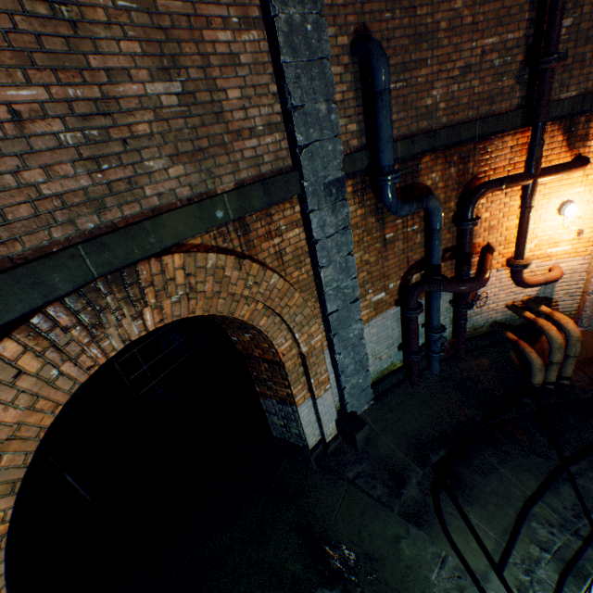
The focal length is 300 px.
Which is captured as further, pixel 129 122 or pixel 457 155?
pixel 457 155

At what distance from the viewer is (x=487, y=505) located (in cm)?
439

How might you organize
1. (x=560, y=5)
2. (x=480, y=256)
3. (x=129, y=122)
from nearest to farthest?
(x=129, y=122), (x=560, y=5), (x=480, y=256)

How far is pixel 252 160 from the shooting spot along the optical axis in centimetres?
327

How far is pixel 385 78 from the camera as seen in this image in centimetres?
342

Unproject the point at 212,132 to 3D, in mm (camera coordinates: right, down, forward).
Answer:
(-824, -1615, 2912)

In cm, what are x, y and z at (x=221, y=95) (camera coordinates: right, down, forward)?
(-73, -196, 290)

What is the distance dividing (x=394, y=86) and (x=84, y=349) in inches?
186

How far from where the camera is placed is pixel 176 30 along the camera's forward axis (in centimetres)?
252

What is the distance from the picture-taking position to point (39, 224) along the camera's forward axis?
2018 millimetres

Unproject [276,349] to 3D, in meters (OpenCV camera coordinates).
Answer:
(-0.28, 0.76, 4.23)

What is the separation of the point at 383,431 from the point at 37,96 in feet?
20.3

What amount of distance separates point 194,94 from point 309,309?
2.76m

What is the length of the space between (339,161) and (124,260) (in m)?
2.77

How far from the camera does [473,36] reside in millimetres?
4066

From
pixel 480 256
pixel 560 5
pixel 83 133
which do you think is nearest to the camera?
pixel 83 133

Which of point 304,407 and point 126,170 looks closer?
point 126,170

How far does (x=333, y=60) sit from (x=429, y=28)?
1.53m

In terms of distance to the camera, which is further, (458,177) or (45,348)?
(458,177)

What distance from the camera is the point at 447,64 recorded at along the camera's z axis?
4.12m

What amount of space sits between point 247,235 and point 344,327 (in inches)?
86.4

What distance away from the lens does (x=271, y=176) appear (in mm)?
3477

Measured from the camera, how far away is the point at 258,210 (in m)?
3.46
